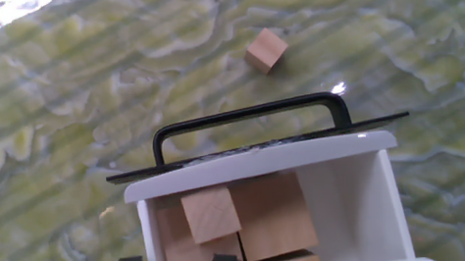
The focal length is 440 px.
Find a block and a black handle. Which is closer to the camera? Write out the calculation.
Block: pixel (207, 204), depth ≈ 29.8 cm
Black handle: pixel (325, 99), depth ≈ 33.2 cm
Comparison: 29.8 < 33.2
Closer to the camera: block
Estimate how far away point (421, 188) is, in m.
0.451
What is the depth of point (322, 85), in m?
0.467
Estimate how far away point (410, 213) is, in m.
0.449
